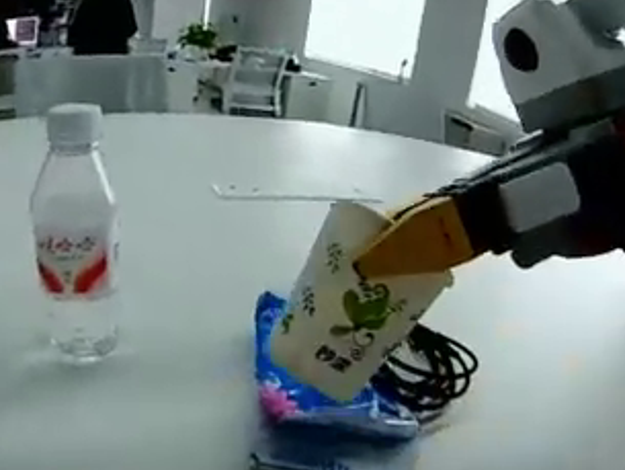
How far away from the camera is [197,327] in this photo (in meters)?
0.332

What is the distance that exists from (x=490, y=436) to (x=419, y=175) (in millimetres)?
759

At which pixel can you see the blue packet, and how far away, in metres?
(314, 411), 0.234 metres

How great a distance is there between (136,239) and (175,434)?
260 millimetres

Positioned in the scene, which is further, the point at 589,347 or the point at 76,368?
the point at 589,347

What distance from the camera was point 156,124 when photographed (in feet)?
3.096

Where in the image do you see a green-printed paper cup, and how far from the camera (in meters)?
(345, 308), 0.188 meters

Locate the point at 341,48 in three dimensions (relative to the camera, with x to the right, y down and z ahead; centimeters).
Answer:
(36.9, -191.4, 417.6)

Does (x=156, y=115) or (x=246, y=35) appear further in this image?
(x=246, y=35)

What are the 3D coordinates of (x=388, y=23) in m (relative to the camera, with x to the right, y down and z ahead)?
(0.776, -1.948, 3.639)

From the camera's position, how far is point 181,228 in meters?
0.480

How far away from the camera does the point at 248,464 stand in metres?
0.227

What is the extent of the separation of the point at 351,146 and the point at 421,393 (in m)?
0.871

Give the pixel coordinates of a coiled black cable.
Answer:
[435,370]

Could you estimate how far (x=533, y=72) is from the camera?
176 mm

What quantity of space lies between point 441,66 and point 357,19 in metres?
1.255

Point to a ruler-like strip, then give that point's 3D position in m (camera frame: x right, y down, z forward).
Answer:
(267, 193), at (-0.065, -0.061, 0.642)

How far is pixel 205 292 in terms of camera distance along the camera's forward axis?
37.7 cm

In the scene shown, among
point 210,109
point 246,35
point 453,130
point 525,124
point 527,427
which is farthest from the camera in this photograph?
point 246,35

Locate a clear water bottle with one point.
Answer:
[76, 247]

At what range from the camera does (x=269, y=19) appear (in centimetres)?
511.3

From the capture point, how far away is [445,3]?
3.044 metres
